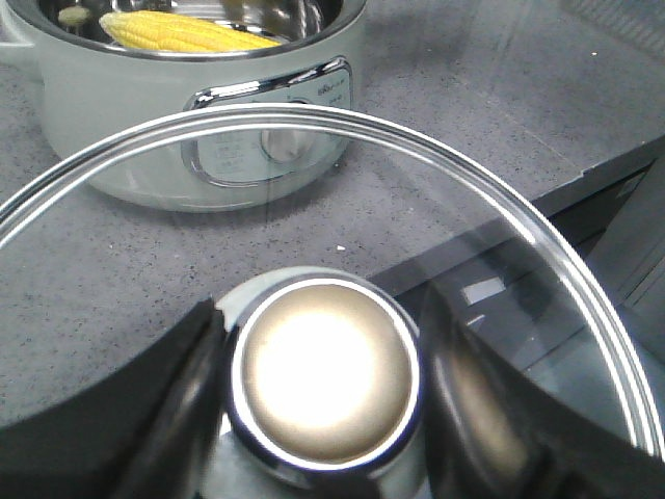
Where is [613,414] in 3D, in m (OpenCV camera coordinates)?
(0.095, 0.064, 0.174)

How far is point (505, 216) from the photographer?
0.210 metres

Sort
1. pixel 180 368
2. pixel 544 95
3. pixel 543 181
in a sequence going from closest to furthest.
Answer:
pixel 180 368, pixel 543 181, pixel 544 95

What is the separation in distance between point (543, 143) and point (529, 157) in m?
0.029

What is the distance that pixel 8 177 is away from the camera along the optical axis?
0.391 metres

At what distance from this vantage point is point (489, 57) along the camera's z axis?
58.5cm

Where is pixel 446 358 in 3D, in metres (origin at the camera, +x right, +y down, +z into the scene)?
(0.023, 0.026, 0.102)

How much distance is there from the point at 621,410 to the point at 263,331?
0.135 m

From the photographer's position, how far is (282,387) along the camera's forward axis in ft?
0.333

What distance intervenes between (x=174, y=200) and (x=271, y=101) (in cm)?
9.7

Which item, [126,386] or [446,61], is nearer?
[126,386]

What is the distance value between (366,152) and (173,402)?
0.382m

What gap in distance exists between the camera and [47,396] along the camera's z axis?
0.279 m

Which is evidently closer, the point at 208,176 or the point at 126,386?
the point at 126,386

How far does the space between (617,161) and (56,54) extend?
1.529 feet

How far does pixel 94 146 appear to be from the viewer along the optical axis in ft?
0.581

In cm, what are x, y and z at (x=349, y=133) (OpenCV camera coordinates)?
(0.7, -3.9, 21.1)

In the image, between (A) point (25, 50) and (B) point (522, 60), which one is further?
(B) point (522, 60)

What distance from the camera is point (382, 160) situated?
17.45 inches

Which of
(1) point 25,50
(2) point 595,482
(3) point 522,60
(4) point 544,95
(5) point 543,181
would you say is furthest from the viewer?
(3) point 522,60

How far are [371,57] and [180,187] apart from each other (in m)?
0.315

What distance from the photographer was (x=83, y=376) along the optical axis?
0.947 ft

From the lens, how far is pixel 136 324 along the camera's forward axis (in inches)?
12.36
